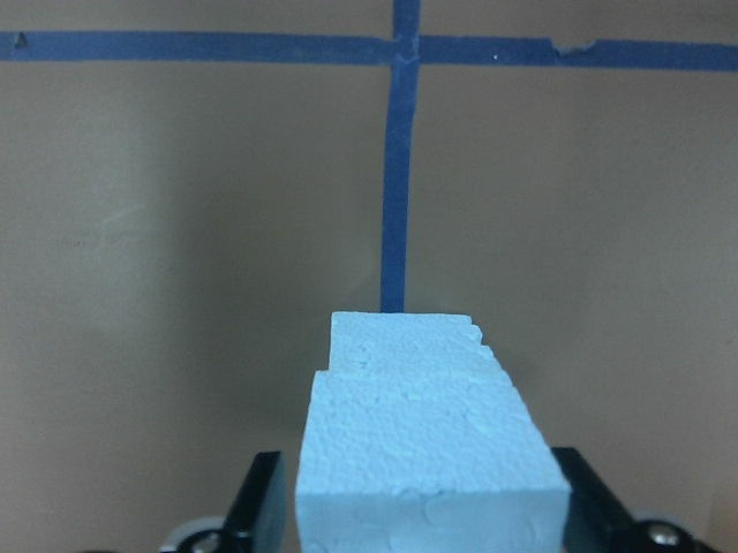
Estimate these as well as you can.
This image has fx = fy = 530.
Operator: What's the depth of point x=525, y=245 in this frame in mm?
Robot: 218mm
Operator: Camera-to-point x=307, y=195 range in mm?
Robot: 210mm
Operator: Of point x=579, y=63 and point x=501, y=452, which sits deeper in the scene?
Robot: point x=579, y=63
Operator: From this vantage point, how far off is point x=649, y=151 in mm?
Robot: 210mm
